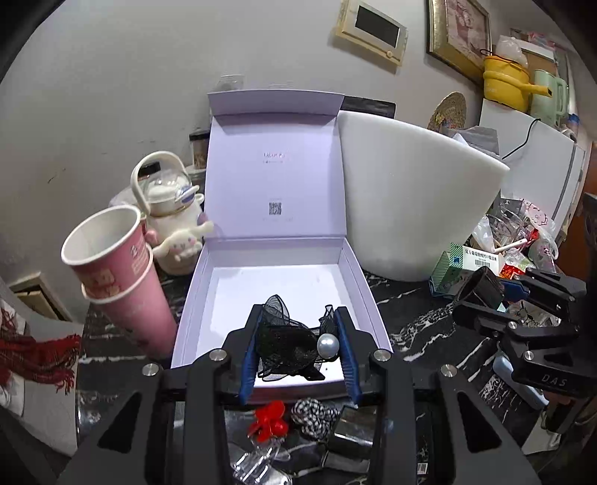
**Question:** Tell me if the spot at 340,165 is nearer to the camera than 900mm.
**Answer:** Yes

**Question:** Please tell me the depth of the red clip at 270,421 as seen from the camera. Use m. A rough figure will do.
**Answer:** 0.17m

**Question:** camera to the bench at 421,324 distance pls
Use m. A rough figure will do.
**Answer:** 0.29m

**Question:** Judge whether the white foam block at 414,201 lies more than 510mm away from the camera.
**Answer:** No

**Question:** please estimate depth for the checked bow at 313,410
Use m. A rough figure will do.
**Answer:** 0.18m

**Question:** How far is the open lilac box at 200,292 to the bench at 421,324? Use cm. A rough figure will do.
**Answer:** 32cm

